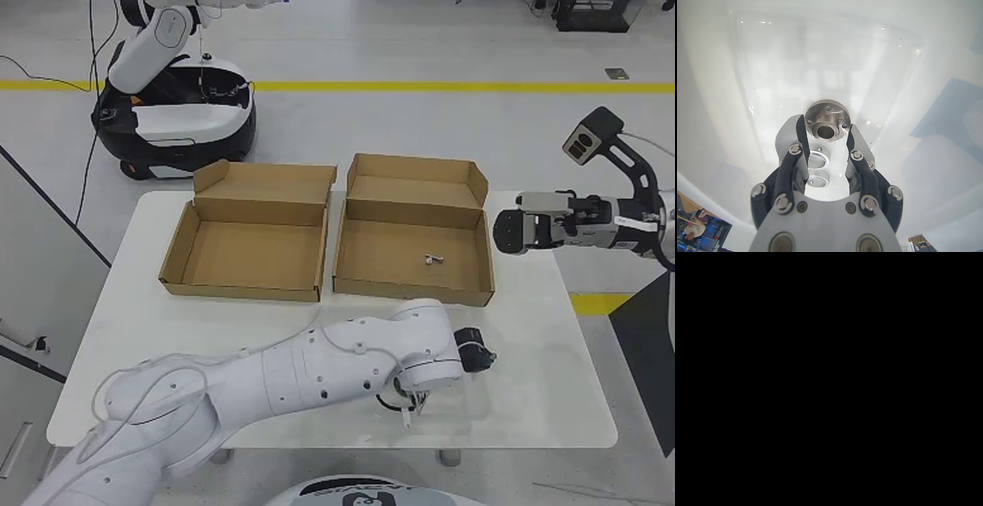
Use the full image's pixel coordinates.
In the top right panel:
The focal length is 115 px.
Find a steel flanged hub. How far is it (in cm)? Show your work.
Pixel: (826, 121)
Edges: (823, 99), (831, 141)
Size in pixels = √((831 - 823)² + (141 - 99)²) = 43 px
True size ≈ 4.8 cm
Distance = focal length · true size / size in pixels = 115 · 4.8 / 43 = 12.8 cm
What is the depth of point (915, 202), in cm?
20.8
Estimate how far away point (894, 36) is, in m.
0.087
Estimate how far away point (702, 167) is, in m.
0.186
